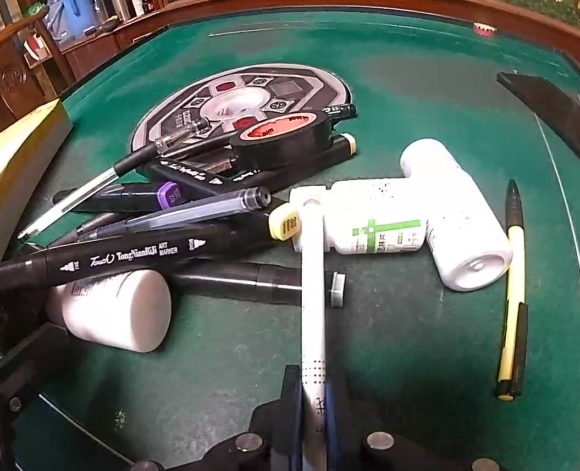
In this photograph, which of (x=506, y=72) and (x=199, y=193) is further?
(x=506, y=72)

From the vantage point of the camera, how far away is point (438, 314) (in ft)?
0.444

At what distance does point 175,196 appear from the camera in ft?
0.557

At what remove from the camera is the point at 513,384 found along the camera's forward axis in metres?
0.100

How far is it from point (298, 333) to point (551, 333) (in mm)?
121

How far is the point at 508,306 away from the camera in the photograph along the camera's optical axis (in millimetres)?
126

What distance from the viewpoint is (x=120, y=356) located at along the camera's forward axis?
5.61 inches

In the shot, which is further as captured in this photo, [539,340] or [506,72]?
[506,72]

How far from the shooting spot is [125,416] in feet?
0.403

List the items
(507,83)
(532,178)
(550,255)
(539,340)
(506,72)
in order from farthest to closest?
(506,72)
(507,83)
(532,178)
(550,255)
(539,340)

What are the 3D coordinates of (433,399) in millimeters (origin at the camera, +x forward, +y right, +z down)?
(112, 56, 63)

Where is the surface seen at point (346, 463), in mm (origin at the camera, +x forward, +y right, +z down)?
(62, 12, 50)

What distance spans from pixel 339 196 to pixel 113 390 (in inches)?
5.41

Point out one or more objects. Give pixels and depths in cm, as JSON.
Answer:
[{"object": "green label", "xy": [373, 224], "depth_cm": 13.9}, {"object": "long white pen", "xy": [315, 311], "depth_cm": 11.5}, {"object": "yellow-and-black pen", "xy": [512, 296], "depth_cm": 12.7}, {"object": "phone", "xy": [569, 120], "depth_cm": 22.3}]

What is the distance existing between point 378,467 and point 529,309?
118 millimetres

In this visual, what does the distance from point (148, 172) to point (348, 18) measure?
46.2 centimetres

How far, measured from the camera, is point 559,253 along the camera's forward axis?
5.73 inches

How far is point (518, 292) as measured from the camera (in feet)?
0.415
